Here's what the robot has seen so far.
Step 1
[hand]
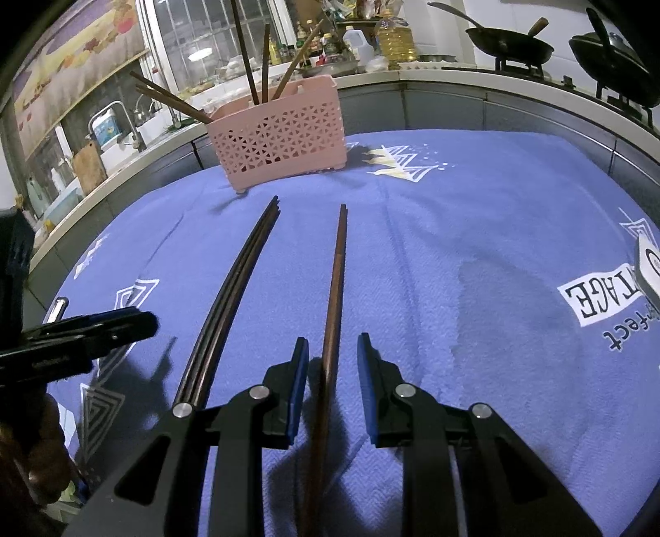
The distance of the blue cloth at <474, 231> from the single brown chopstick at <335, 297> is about 11.7 centimetres.
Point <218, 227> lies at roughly 25.3 centimetres from the camera.
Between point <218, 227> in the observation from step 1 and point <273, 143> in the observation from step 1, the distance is 11.7 centimetres.
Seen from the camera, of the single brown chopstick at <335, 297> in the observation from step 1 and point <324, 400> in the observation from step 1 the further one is the single brown chopstick at <335, 297> in the observation from step 1.
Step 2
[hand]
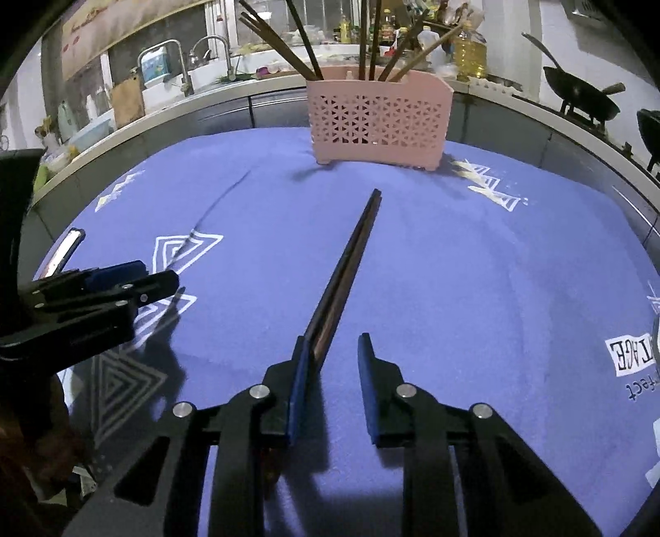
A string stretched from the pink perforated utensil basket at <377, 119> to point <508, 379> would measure 26.8 centimetres.
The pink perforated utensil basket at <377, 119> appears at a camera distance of 23.3 centimetres.
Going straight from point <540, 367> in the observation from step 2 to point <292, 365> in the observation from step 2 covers 14.7 centimetres.
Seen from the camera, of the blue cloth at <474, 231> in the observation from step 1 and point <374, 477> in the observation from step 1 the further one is the blue cloth at <474, 231> in the observation from step 1.
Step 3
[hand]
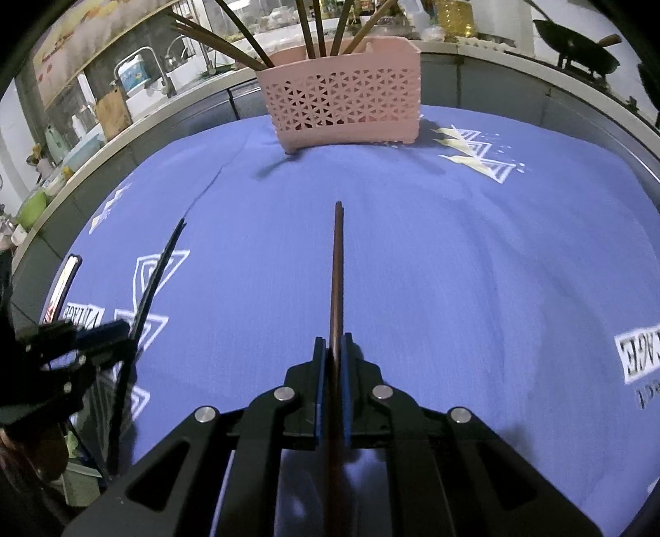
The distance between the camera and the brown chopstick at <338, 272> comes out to 15.4 centimetres.
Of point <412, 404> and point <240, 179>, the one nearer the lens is point <412, 404>.
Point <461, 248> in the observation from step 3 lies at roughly 14.7 centimetres from the camera.
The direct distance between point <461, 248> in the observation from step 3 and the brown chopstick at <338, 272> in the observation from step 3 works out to 8.0 centimetres.
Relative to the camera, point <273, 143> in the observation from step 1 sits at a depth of 26.2 centimetres.
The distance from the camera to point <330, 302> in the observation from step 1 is 15.2 centimetres.
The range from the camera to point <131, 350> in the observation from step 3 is 14.2 centimetres.
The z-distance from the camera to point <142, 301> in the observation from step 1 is 20.1 centimetres.
